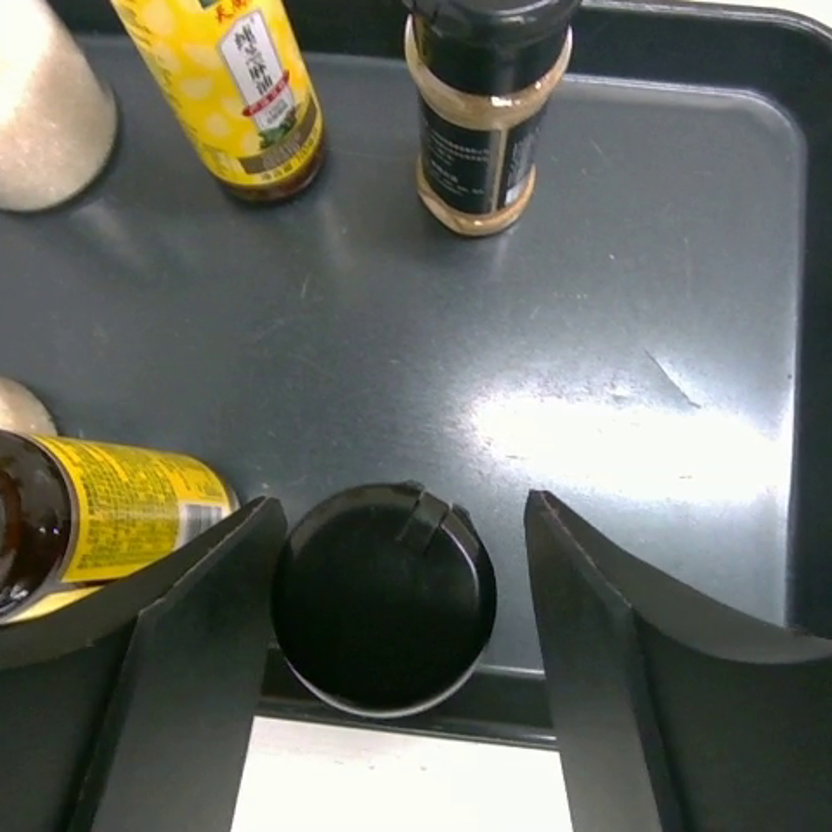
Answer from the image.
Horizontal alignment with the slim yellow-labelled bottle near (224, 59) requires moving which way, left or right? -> Left.
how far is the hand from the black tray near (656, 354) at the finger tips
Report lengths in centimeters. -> 12.5 centimeters.
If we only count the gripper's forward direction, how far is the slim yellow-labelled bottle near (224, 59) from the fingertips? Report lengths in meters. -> 0.097 meters.
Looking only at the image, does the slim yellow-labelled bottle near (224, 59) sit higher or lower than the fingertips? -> Higher.
